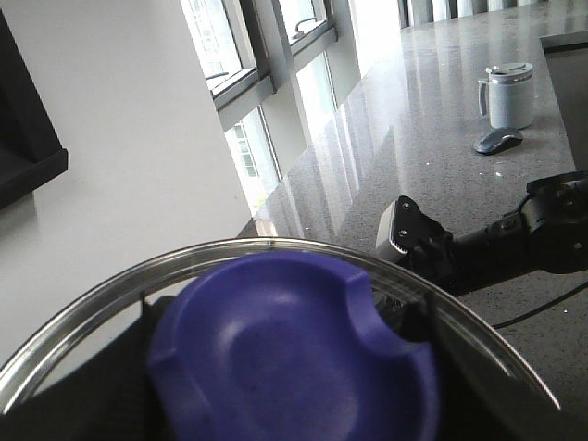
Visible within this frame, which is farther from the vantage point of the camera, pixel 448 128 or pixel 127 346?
pixel 448 128

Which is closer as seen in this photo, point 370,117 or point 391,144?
point 391,144

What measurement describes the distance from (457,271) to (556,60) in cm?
129.6

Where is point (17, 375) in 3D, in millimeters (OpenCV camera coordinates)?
(-89, 49, 149)

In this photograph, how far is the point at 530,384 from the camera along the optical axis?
0.516 ft

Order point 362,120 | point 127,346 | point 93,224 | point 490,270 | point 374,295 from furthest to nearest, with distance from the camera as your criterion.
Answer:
point 362,120
point 93,224
point 490,270
point 374,295
point 127,346

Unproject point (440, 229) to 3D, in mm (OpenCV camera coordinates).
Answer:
(145, 9, 455)

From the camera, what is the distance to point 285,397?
88 millimetres

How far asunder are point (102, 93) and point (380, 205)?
0.520 metres

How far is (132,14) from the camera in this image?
64.1 cm

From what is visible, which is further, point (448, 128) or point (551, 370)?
point (448, 128)

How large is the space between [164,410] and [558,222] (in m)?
0.393

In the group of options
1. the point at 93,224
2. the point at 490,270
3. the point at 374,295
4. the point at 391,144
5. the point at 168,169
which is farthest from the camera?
the point at 391,144

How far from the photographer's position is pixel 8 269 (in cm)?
48.7

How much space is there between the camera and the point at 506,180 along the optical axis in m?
0.846

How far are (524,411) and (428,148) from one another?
3.354 feet

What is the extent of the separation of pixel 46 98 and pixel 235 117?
1055 mm

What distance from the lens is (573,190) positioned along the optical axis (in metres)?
0.393

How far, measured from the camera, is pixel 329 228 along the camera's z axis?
84.1 centimetres

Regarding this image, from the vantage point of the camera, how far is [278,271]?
102mm

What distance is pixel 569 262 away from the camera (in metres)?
0.396

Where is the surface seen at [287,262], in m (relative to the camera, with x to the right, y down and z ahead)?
(-0.001, 0.009, 0.103)

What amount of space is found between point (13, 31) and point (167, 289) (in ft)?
1.443
